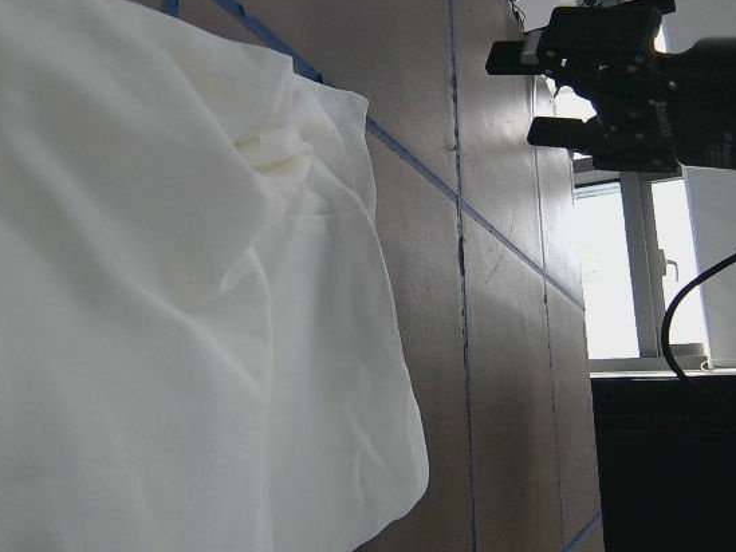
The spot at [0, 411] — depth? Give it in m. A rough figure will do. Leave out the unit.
0.18
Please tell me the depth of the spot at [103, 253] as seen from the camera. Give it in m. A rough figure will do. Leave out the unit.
0.22
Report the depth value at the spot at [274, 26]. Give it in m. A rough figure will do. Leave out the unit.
0.34
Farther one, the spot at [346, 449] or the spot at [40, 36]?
spot at [346, 449]
